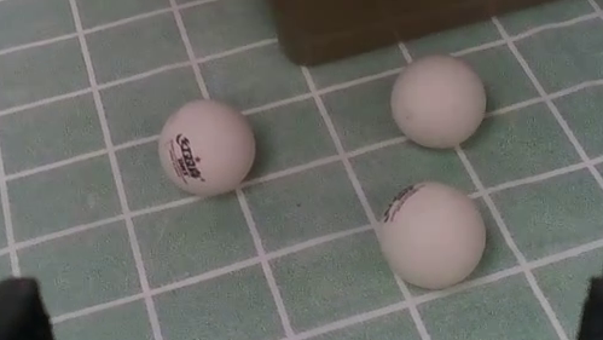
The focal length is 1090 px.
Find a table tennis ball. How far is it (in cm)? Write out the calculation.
Location: (433, 223)
Endpoints: (402, 190), (462, 280)
Size in pixels = √((462 - 402)² + (280 - 190)²) = 108 px
Actual size ≈ 3.9 cm
Distance = focal length · actual size / size in pixels = 1090 · 3.9 / 108 = 39.4 cm
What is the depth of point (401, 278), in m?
0.426
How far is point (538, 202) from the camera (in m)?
0.448
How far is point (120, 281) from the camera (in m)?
0.434
